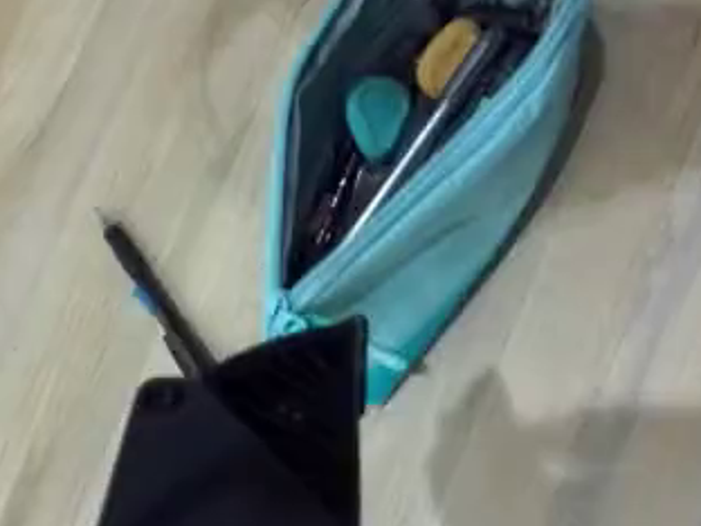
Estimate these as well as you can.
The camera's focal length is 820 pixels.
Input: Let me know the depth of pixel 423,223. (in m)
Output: 0.334 m.
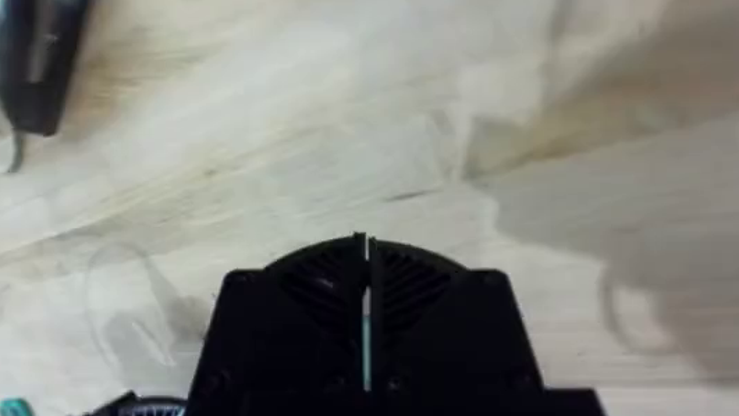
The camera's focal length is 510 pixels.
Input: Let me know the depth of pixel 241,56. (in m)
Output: 0.379 m.
